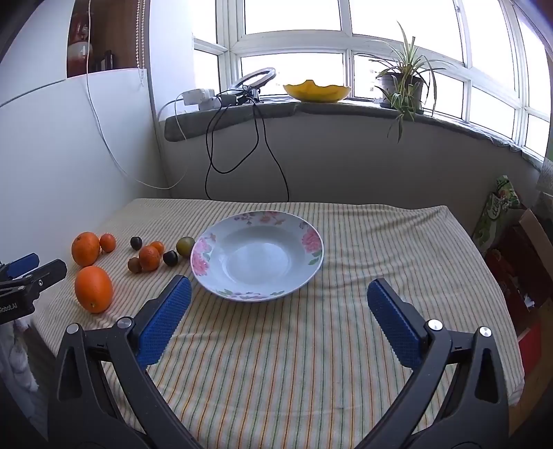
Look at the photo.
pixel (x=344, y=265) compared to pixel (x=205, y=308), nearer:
Pixel (x=205, y=308)
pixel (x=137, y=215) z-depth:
43.3 centimeters
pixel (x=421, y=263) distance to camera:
26.4 centimeters
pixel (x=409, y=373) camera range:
13.8 centimeters
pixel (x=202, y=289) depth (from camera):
25.5 centimeters
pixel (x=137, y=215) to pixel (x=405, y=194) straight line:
73.9 centimeters
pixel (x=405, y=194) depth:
56.1 centimeters
